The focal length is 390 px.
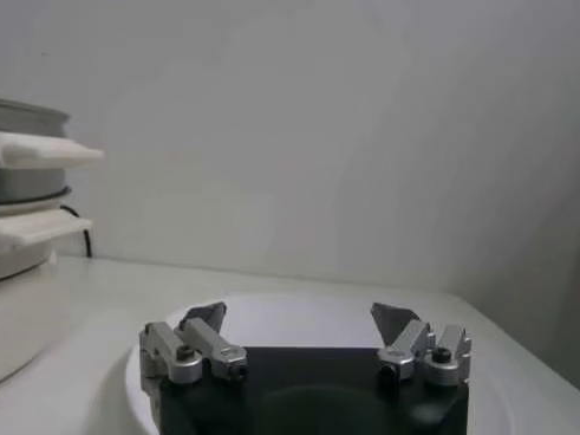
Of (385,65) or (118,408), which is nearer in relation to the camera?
(118,408)

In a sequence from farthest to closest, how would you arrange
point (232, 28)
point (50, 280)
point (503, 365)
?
point (232, 28) → point (503, 365) → point (50, 280)

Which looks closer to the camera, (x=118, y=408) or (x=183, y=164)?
(x=118, y=408)

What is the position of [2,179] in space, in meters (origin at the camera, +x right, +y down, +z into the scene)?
(-0.208, -0.028, 0.273)

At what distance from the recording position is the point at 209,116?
619 mm

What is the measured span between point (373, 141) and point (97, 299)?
46.6 cm

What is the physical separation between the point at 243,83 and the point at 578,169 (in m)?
0.56

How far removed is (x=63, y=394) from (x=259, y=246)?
38.2 centimetres

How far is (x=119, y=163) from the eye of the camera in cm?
62.8

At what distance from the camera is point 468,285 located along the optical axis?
2.199 feet

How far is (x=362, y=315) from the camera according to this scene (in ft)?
1.58

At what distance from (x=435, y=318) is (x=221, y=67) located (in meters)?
0.50

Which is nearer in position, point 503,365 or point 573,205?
point 503,365

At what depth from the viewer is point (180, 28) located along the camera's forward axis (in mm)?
599

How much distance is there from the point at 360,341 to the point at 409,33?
465mm

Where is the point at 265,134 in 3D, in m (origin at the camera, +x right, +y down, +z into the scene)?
(-0.040, -0.134, 0.623)

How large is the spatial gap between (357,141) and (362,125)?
0.03m

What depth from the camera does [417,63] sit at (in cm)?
60.8

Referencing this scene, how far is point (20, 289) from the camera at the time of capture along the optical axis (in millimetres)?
308

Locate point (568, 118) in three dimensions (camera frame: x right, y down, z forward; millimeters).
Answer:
(448, -159, 627)

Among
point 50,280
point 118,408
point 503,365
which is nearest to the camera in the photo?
point 118,408

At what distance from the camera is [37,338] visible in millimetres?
336

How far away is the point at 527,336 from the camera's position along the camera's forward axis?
0.69 meters
